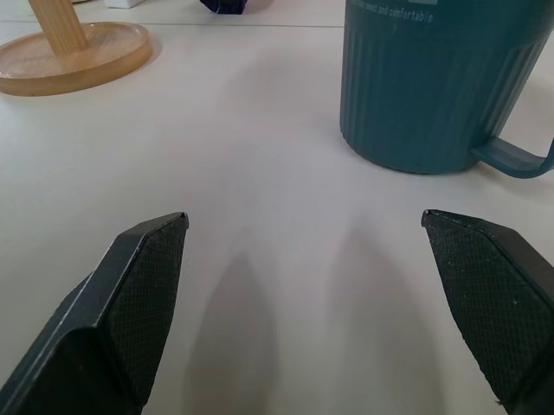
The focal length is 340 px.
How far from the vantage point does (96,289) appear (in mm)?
62

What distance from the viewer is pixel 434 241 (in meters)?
0.097

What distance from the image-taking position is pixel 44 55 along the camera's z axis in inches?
11.05

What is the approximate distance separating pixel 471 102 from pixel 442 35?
31mm

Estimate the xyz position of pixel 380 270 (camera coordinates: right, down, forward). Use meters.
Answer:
(0.040, 0.023, 0.125)

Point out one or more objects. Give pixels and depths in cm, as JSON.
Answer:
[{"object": "mug", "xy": [432, 82], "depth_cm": 12.9}]

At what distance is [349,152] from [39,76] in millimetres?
236

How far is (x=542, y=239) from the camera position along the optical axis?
5.04 inches

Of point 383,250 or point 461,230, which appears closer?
point 461,230

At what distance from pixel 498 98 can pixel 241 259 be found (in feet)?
0.397

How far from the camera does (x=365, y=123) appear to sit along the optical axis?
16.0cm

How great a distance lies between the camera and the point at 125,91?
25.8 cm

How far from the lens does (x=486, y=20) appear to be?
0.111 m

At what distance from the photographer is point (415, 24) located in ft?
0.386

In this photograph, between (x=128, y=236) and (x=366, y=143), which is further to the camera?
(x=366, y=143)

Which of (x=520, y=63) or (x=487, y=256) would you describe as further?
(x=520, y=63)

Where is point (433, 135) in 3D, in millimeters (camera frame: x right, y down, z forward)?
(68, -31, 145)

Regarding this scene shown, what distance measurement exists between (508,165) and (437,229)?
0.070 meters
